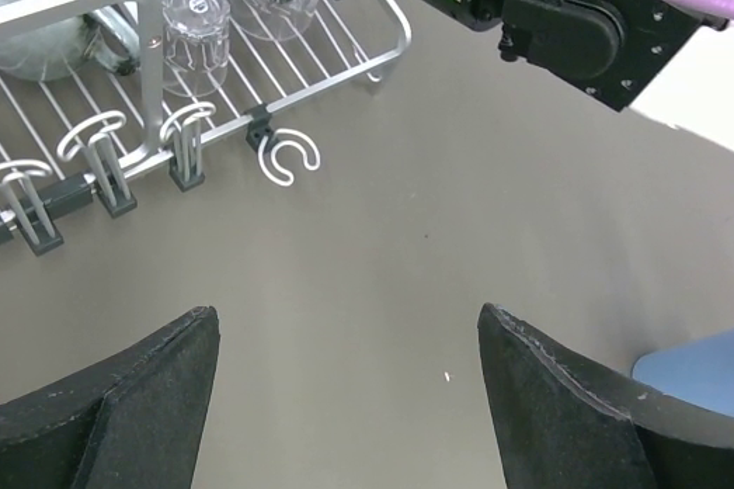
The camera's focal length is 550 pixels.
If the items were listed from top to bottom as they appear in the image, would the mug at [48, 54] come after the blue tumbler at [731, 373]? no
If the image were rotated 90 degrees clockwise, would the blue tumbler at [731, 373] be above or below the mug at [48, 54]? below
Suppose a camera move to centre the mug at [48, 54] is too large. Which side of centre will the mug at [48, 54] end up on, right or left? right
